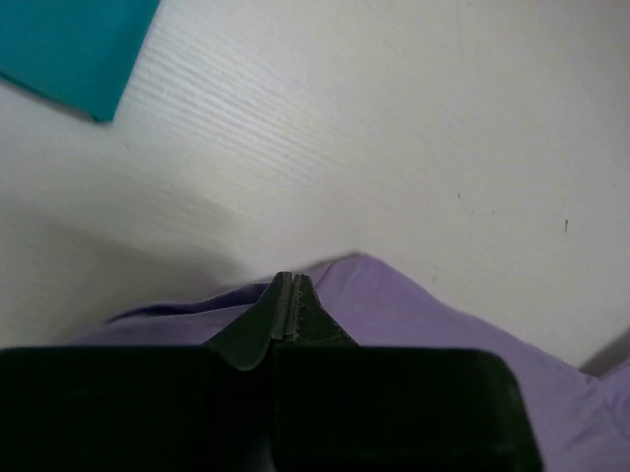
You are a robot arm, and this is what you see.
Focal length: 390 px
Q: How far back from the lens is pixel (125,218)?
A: The z-distance from the camera to pixel (125,218) is 18 centimeters.
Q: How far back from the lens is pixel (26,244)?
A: The z-distance from the camera to pixel (26,244) is 17 centimeters.
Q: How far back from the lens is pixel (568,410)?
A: The z-distance from the camera to pixel (568,410) is 38 centimeters.
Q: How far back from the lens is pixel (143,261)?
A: The z-distance from the camera to pixel (143,261) is 19 centimeters.
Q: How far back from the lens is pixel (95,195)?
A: The z-distance from the camera to pixel (95,195) is 17 centimeters.
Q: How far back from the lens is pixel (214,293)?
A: The z-distance from the camera to pixel (214,293) is 21 centimeters.
